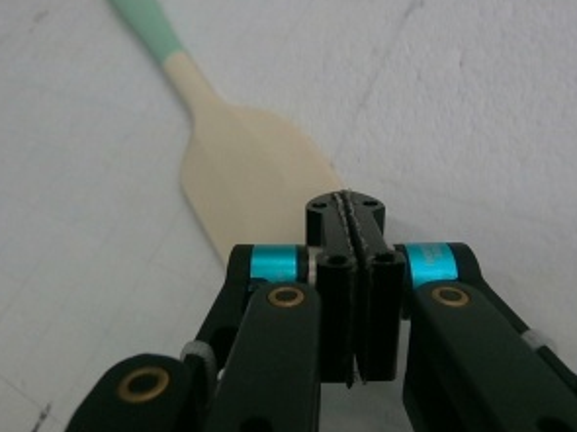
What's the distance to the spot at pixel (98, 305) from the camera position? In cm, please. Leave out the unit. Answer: 13
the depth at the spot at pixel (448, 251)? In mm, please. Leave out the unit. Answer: 79
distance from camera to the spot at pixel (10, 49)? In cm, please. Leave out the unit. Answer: 21
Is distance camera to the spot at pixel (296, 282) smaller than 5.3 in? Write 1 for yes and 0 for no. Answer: 1
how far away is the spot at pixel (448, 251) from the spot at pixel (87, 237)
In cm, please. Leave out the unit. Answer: 11
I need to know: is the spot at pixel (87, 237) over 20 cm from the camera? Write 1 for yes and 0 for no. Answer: 0
